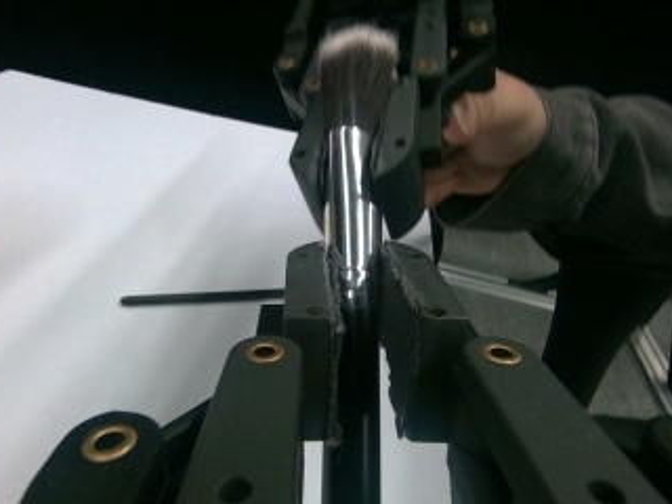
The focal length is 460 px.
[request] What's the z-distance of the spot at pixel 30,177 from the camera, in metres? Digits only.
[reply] 0.351
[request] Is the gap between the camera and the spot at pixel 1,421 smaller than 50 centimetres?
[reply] Yes
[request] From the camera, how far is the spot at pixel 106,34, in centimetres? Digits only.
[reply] 78.3
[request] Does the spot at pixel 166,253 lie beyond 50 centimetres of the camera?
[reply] No
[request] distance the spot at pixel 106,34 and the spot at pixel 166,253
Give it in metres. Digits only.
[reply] 0.673
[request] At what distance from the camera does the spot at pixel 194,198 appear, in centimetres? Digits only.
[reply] 37.1
